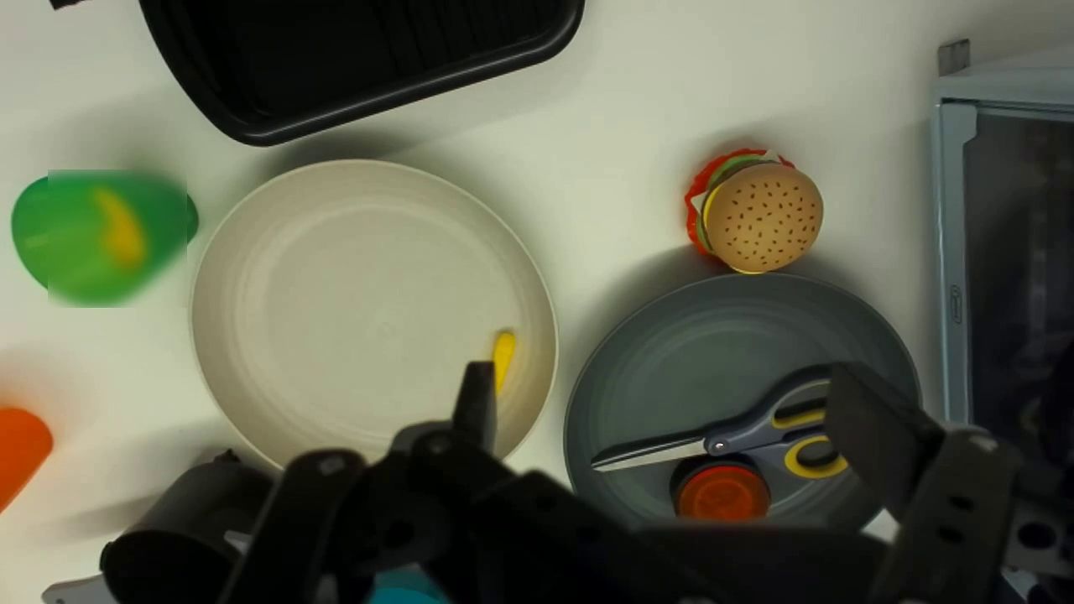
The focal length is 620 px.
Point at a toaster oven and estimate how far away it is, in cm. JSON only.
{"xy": [1007, 251], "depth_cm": 37.0}
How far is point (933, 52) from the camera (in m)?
0.38
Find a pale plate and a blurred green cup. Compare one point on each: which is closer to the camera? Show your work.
Pale plate: at (370, 294), depth ~ 43.7 cm
Blurred green cup: at (72, 238), depth ~ 38.0 cm
Compare the depths: 38.0 < 43.7
Closer: blurred green cup
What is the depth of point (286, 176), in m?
0.38
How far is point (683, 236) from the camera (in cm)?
42.5
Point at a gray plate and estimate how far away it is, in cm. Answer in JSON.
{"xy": [688, 368], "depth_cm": 45.0}
